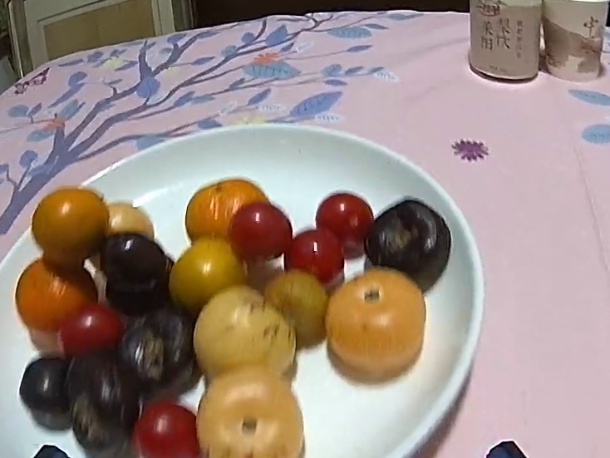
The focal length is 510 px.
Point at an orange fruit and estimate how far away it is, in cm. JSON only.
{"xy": [210, 209], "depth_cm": 25.2}
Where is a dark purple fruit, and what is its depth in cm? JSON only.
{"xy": [409, 236], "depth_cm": 22.8}
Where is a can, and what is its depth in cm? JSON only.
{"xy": [506, 3], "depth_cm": 33.9}
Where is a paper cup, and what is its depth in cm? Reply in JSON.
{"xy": [575, 11], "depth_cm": 32.7}
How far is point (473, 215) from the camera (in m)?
0.284
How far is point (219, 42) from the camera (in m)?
0.541
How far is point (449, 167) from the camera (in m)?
0.318
